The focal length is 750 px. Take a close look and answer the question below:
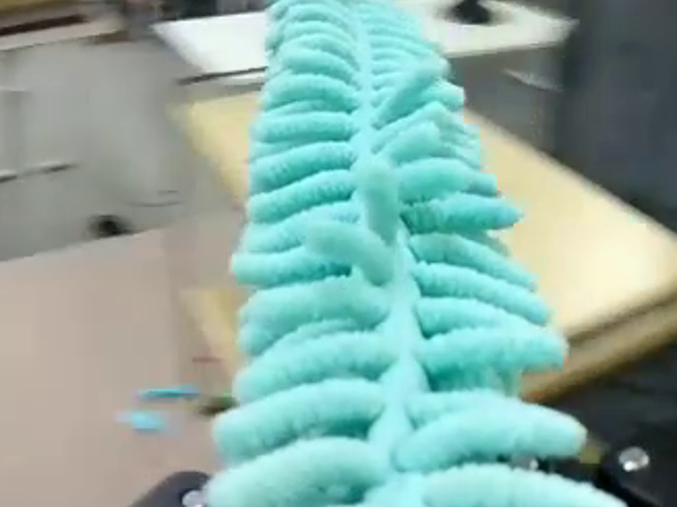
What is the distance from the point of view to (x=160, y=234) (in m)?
1.070

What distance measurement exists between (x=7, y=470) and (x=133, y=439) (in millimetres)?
136

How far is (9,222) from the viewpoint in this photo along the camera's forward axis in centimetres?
278.2

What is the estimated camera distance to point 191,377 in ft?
2.662

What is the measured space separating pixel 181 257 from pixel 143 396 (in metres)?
0.275

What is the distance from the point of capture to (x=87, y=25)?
2082 mm

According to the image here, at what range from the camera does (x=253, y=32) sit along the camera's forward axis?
2017 millimetres

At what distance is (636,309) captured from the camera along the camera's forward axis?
13.70 inches

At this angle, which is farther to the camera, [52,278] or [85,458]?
[52,278]

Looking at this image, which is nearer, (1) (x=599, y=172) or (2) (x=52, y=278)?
(1) (x=599, y=172)

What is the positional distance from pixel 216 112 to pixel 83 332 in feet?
1.401

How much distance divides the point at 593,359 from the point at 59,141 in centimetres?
351.7

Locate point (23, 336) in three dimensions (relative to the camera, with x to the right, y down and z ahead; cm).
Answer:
(-38.5, 10.8, 85.8)

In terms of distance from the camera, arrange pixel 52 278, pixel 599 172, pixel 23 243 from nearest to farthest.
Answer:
pixel 599 172
pixel 52 278
pixel 23 243

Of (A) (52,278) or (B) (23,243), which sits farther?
(B) (23,243)

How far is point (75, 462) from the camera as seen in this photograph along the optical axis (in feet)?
2.286

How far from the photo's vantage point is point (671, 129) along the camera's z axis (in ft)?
1.970

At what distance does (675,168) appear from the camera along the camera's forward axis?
1.971 feet

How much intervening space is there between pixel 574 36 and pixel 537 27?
1.510 metres

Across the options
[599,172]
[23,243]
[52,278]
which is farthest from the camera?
[23,243]

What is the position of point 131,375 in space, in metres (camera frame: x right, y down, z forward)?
(-0.232, 0.140, 0.811)

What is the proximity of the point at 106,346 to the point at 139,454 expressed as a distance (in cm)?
18.2

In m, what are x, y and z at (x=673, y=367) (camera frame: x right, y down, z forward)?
(0.311, 0.112, 0.645)
